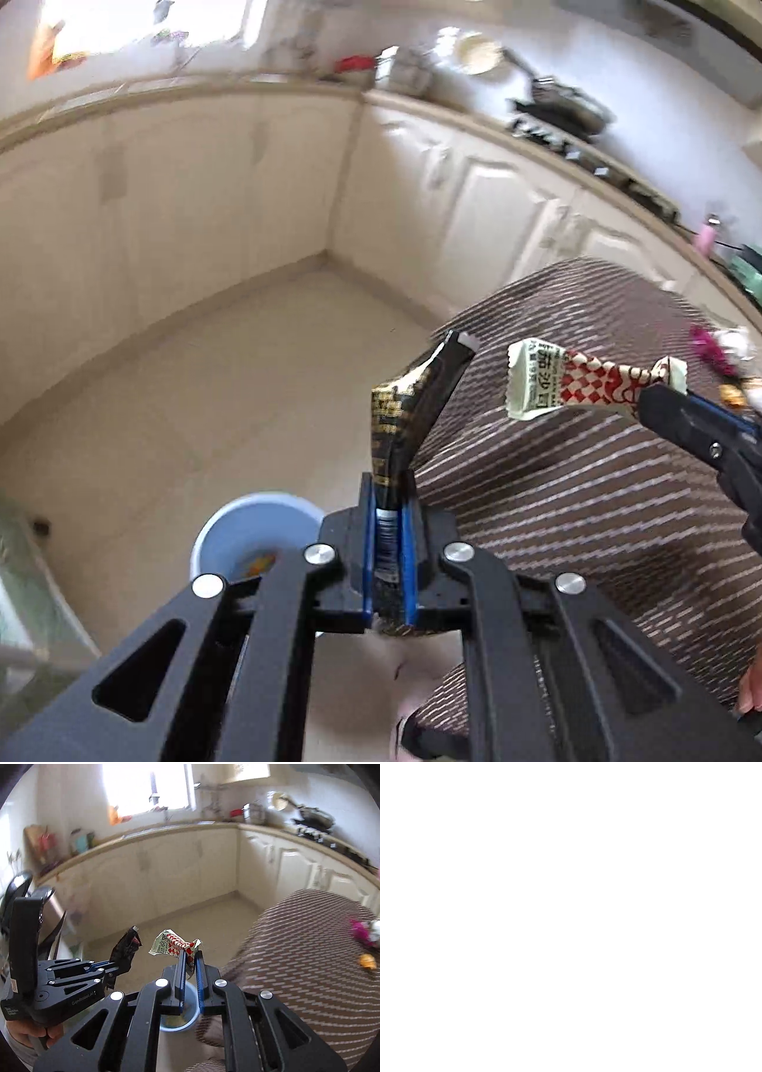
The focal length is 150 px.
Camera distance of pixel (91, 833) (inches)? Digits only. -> 39.8
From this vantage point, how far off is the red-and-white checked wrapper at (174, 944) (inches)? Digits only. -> 5.8
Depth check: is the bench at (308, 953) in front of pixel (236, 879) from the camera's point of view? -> Yes.
